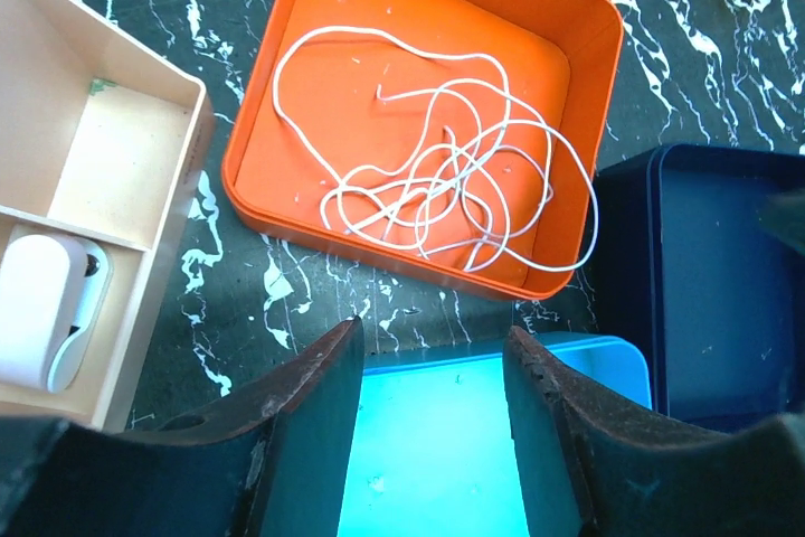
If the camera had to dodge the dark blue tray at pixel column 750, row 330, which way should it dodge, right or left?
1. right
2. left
2
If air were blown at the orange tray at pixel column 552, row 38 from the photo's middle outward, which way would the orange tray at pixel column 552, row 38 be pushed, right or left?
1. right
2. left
1
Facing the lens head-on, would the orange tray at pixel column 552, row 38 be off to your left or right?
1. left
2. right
1
